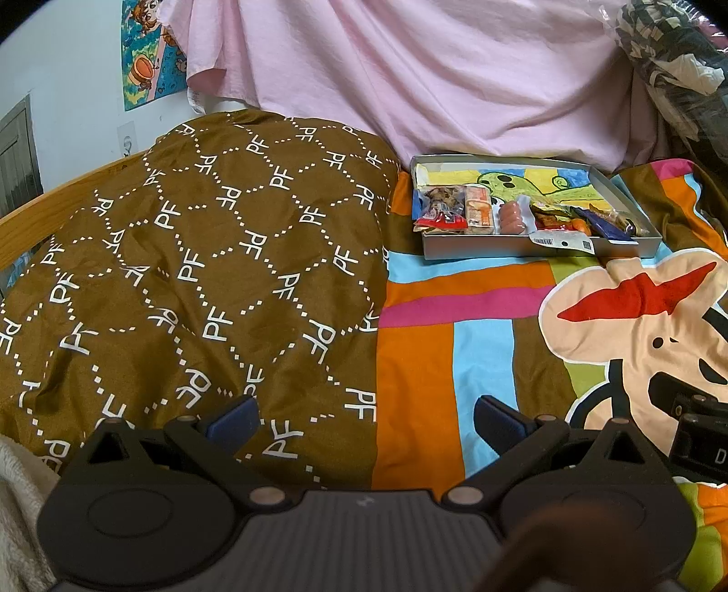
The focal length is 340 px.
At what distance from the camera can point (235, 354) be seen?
28.0 centimetres

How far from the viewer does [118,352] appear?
0.623ft

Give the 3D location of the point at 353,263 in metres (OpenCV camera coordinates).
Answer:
(-0.014, -0.054, 0.343)

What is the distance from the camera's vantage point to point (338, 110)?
1.618 ft

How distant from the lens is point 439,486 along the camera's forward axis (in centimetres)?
20.8

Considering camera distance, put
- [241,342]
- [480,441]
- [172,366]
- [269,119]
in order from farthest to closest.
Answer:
[269,119]
[241,342]
[480,441]
[172,366]

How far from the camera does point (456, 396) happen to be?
0.930 feet

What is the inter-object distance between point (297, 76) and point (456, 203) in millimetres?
360

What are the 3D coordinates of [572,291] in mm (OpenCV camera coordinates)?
(230, -28, 328)

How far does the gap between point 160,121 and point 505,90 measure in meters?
0.713

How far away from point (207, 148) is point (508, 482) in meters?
0.464

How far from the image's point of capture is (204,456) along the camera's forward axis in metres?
0.073

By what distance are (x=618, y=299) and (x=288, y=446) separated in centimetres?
36.8

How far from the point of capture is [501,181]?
19.90 inches

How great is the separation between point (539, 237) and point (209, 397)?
359 millimetres

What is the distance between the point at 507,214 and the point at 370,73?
1.104 ft

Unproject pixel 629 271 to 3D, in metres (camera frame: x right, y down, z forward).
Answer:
(0.322, -0.055, 0.320)

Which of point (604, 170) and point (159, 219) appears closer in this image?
point (159, 219)

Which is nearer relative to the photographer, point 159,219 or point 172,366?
point 172,366

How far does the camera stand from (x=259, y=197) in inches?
14.31

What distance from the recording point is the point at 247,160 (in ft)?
1.227

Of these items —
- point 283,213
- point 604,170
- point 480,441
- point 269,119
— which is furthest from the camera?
point 604,170

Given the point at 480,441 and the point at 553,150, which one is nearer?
the point at 480,441
